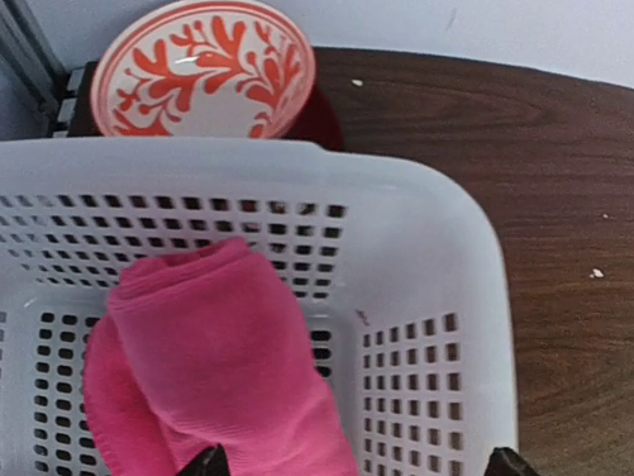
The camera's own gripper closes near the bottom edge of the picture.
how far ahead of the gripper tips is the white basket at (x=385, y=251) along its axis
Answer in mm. 87 mm
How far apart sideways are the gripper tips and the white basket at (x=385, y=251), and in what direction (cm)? 1.1 cm to the right
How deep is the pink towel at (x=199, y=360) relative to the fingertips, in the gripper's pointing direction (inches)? 1.7 in
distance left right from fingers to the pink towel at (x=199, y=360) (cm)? 5.3 cm to the left
